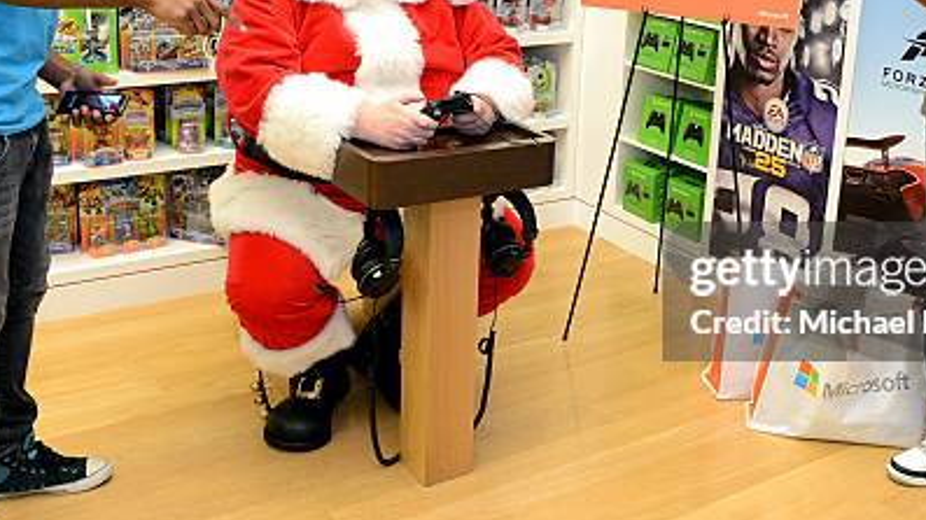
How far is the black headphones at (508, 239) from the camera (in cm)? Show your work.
Opposite edges: (509, 192), (509, 276)
Actual size: about 20.8 cm
Size in the image = 276 - 192 = 84 px
Focal length: about 1140 px
Depth = focal length * actual size / size in the image = 1140 * 20.8 / 84 = 282.3 cm
